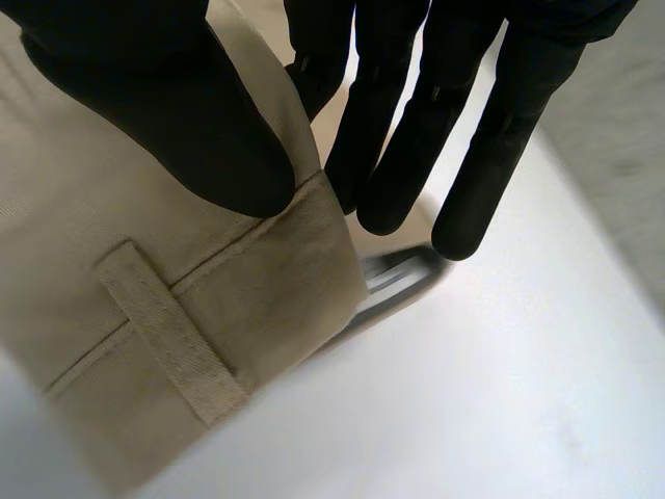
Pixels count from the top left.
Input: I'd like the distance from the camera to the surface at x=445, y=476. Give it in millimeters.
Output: 233 mm
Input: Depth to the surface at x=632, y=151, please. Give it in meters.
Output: 0.57 m
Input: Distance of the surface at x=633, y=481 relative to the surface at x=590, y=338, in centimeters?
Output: 13 cm
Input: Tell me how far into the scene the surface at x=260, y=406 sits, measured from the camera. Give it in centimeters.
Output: 19 cm
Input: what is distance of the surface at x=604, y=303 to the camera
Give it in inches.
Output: 19 in
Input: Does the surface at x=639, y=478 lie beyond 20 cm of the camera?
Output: Yes
